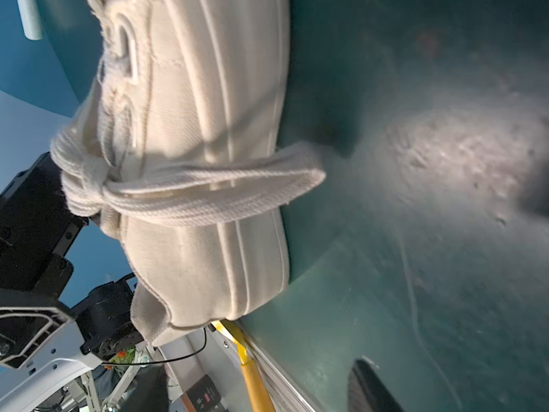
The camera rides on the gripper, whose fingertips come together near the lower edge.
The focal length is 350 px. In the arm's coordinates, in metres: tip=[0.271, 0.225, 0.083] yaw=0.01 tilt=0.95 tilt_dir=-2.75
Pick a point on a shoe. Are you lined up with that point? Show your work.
Shoe: at (176, 171)
Spot straight below the gripper: (413, 234)
Offset right in the picture ≈ -0.069 m
Offset up in the picture ≈ 0.011 m
Picture right, in the arm's axes = (cos(yaw), sin(yaw)) = (cos(0.01), sin(0.01)) = (1.000, 0.010)
Picture up, in the arm's axes = (-sin(yaw), cos(yaw)) = (-0.010, 1.000)
Move = offset right · picture right + offset up · picture up = -0.069 · (1.000, 0.010) + 0.011 · (-0.010, 1.000) = (-0.069, 0.010) m
Goal = tip + move = (0.271, 0.225) + (-0.069, 0.010) = (0.202, 0.235) m
Distance to move = √((-0.069)² + 0.010²) = 0.070 m
Lined up (within 0.02 m)? 0.070 ≥ 0.02, so no
